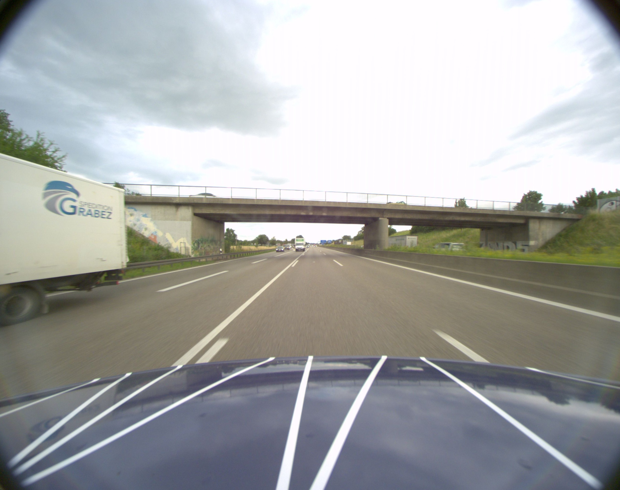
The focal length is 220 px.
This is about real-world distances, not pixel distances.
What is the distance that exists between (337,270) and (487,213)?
1030 inches

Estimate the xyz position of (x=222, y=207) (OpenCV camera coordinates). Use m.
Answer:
(-9.41, -4.25, 23.07)

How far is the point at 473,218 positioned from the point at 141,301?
35.0 meters

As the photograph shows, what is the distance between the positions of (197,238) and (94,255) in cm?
1846

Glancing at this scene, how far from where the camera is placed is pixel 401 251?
17.1 metres

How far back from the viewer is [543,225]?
1190 inches

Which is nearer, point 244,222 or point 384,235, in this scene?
point 384,235

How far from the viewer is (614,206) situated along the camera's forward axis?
27866mm

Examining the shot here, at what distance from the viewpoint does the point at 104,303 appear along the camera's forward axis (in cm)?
675

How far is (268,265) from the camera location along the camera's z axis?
59.8 ft

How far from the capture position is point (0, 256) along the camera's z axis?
4200 millimetres

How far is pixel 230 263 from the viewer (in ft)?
68.8

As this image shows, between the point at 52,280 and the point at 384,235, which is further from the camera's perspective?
the point at 384,235

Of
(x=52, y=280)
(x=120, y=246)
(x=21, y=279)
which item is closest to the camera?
(x=21, y=279)

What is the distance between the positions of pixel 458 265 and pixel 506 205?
27.3 meters

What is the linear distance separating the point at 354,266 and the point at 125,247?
12.3 metres

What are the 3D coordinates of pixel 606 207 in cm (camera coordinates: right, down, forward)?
(3791, -516, 2796)

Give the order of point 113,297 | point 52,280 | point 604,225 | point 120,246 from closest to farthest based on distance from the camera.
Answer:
point 52,280, point 120,246, point 113,297, point 604,225

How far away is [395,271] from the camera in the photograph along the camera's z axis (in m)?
12.5

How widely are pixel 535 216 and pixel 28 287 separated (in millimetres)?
45045

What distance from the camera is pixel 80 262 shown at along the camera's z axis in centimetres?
567

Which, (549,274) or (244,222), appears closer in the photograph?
(549,274)

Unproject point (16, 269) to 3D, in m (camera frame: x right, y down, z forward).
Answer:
(-5.99, 0.44, 4.43)
